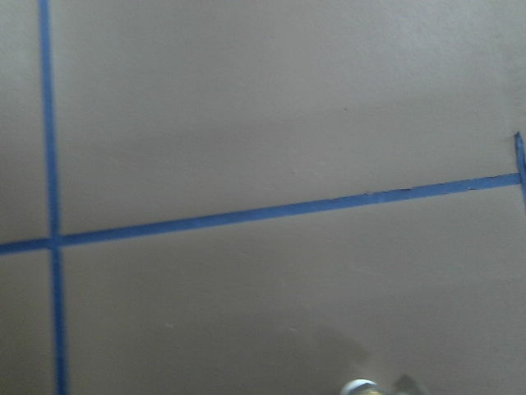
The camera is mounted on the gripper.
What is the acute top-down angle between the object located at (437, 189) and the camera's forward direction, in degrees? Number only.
83

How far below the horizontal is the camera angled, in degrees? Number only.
82

